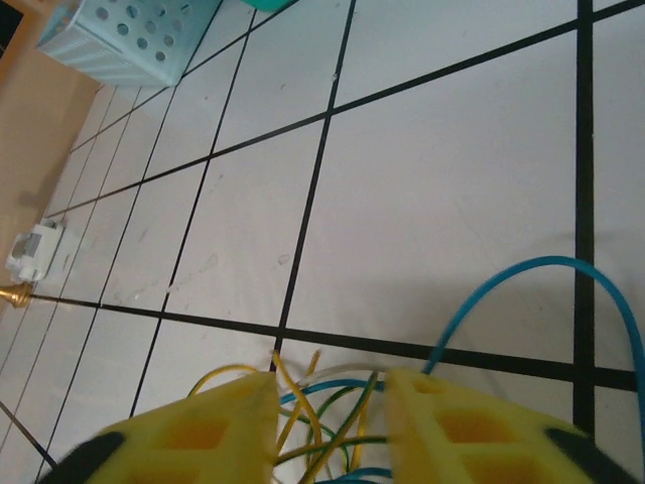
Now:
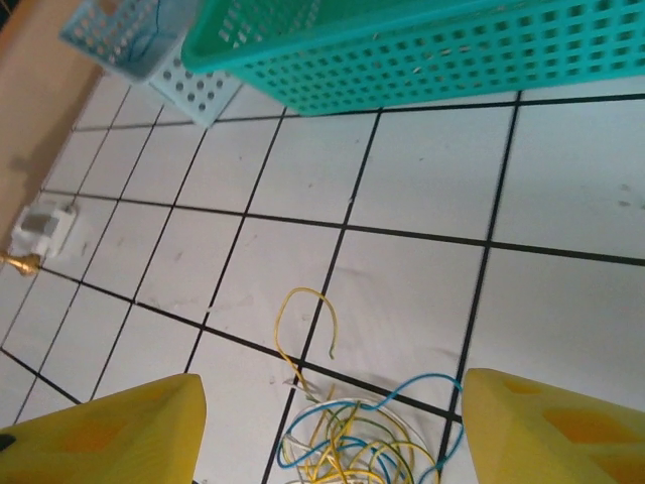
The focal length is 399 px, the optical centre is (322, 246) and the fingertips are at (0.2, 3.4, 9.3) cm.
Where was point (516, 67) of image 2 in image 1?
out of view
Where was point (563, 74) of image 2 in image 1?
out of view
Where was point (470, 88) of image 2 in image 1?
out of view
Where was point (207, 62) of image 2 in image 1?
out of view
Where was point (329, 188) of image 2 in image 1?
[305, 77]
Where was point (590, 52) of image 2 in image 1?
out of view
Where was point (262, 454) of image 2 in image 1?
out of view
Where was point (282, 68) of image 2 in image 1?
out of view
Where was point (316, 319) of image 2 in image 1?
[299, 257]
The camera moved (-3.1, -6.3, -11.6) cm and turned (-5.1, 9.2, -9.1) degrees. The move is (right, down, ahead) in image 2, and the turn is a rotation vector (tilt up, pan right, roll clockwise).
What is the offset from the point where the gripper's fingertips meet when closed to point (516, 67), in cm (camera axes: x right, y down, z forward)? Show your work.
Same point in image 1: out of view, so can't triangulate
Depth by eye ≈ 22.9 cm
Right of the camera ≈ 11.3 cm
Down from the camera ≈ -10.4 cm
Offset = (right, down, depth) - fingertips = (11.3, -10.4, 22.9) - (0.2, 3.4, 9.3) = (11.1, -13.8, 13.6) cm
Would the fingertips close on that exact spot? no
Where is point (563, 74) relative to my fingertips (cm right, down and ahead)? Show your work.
Same point in image 1: out of view, so can't triangulate
Depth by eye ≈ 23.0 cm
Right of the camera ≈ 14.1 cm
Down from the camera ≈ -10.0 cm
Offset = (right, down, depth) - fingertips = (14.1, -10.0, 23.0) - (0.2, 3.4, 9.3) = (13.9, -13.4, 13.7) cm
Would the fingertips close on that exact spot? no
